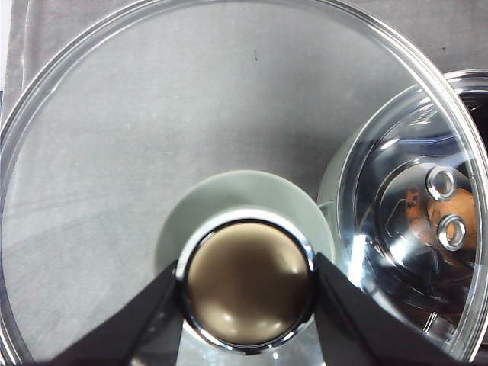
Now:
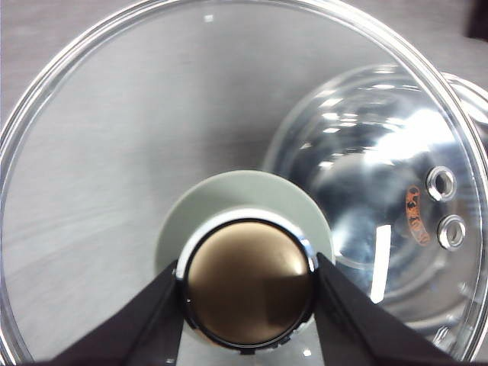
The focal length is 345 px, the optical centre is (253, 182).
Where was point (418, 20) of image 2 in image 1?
out of view
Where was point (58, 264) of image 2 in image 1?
[125, 244]
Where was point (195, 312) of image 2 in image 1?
moved
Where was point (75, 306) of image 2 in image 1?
[137, 285]
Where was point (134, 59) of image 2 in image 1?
[210, 53]
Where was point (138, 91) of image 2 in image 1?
[211, 84]
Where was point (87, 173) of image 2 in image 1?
[158, 160]
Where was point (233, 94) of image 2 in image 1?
[304, 92]
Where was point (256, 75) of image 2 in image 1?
[329, 74]
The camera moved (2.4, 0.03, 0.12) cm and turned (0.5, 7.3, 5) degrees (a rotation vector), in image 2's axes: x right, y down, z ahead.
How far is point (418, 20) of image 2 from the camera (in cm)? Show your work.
In image 1: out of view, so can't triangulate
Depth: about 47.5 cm
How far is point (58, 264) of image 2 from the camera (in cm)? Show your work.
In image 1: (125, 244)
Lens distortion: small
Corrected for the turn = (125, 244) rotated by (-0.5, -7.3, -5) degrees = (79, 264)
Disparity in x = 79 - 58 = 21 px
Pixels from centre = 79 - 253 = -174 px
Depth = (focal length * move right - pixels from centre * move ahead) / disparity = (345 * 2.4 - (-174) * 0.12) / 21 = (828 - (-20.88)) / 21 = 848.88 / 21 = 40.4 cm
